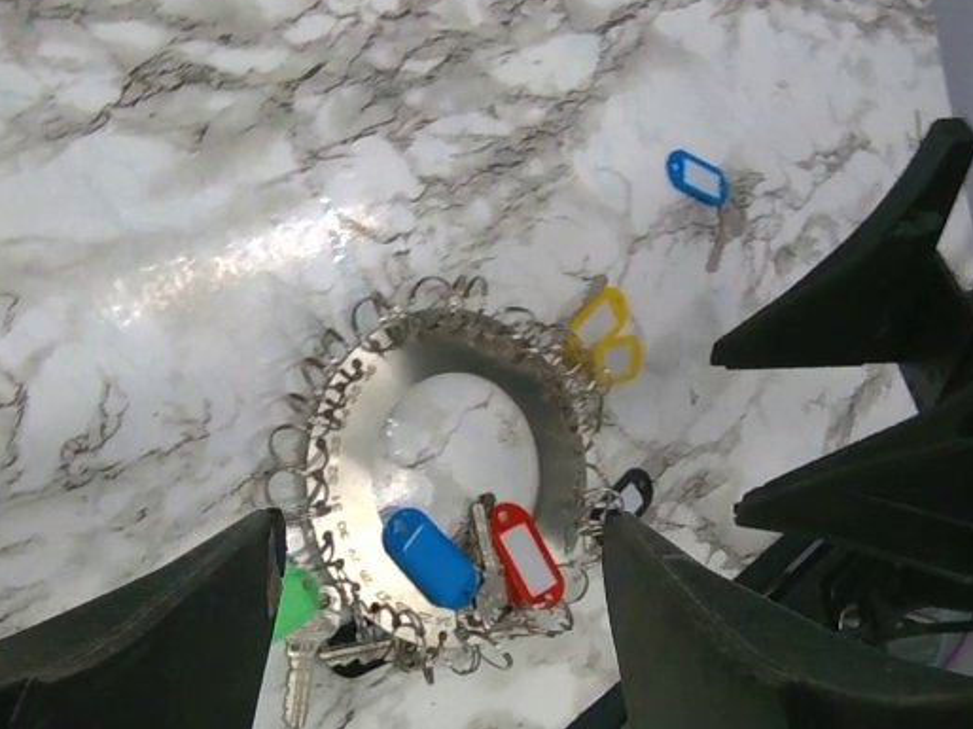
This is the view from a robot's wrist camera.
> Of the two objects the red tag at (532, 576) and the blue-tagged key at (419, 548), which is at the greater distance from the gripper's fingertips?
red tag
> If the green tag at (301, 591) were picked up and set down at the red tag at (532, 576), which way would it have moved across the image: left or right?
right
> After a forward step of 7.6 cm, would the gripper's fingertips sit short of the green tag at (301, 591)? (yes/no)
No.
